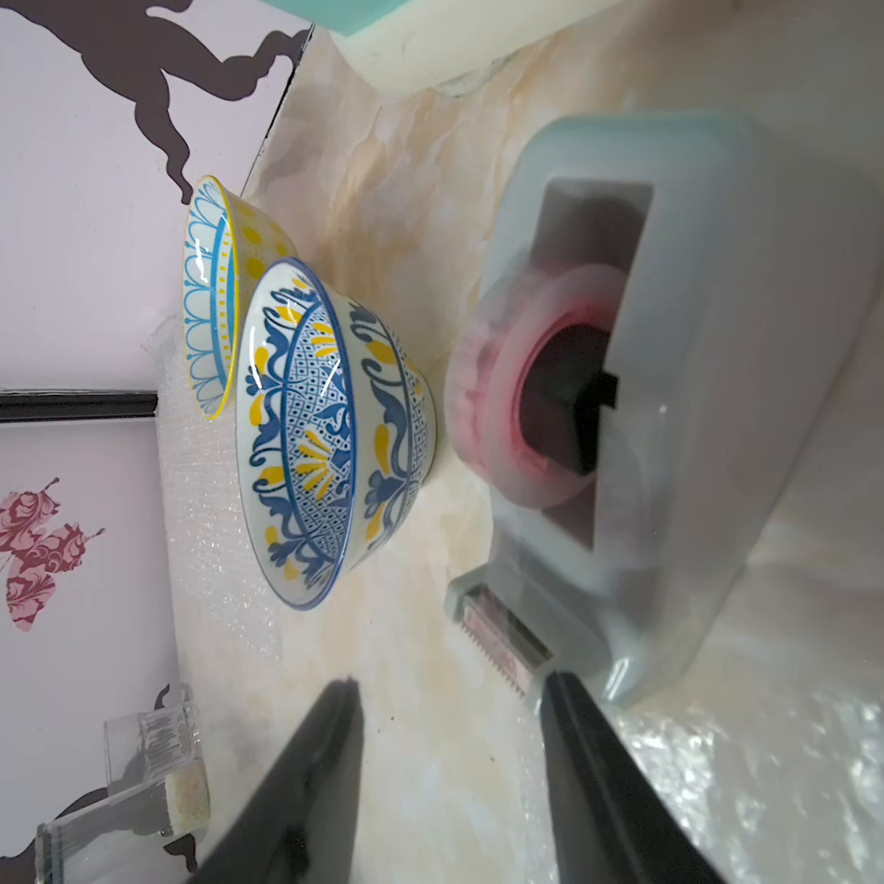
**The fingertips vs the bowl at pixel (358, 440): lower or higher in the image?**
The fingertips are lower in the image.

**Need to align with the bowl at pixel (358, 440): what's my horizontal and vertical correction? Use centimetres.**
The move is 2.9 centimeters to the left and 2.0 centimeters up.

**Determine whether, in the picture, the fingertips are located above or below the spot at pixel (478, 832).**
The fingertips appear above the spot at pixel (478, 832) in the picture.

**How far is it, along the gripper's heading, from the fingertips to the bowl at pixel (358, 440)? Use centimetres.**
Estimated 6.6 centimeters.

